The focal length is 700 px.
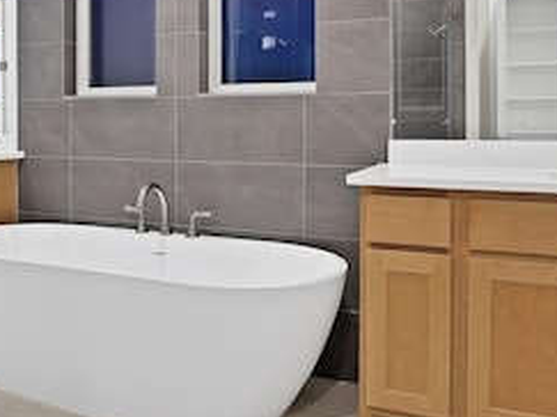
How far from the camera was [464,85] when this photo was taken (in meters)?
2.67

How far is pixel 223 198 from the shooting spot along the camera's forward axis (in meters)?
3.06

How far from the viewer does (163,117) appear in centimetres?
311

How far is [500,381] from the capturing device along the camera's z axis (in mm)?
2196

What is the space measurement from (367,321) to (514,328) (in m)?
0.40

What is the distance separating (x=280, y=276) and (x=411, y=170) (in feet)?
2.02

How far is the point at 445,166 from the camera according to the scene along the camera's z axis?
2.70m

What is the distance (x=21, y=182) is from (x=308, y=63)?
5.06 ft

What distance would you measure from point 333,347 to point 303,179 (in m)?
0.67

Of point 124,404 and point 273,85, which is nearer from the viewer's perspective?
point 124,404

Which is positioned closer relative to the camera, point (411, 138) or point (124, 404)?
point (124, 404)

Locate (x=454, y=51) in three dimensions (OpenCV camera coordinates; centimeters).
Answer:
(63, -58, 266)

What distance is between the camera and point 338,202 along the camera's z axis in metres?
2.89

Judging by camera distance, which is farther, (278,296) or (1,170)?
(1,170)

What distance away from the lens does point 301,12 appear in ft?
9.89

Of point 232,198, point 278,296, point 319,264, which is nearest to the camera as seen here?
point 278,296

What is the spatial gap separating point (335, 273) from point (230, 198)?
87cm

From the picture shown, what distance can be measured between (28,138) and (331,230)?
1.58 m

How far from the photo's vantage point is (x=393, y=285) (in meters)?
2.26

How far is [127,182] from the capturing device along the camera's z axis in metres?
3.20

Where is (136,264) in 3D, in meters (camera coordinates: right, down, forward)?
(-0.61, 0.24, 2.96)

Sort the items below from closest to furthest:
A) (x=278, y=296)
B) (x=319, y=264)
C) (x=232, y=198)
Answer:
(x=278, y=296) → (x=319, y=264) → (x=232, y=198)

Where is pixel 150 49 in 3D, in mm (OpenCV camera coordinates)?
(-619, -768, 3267)
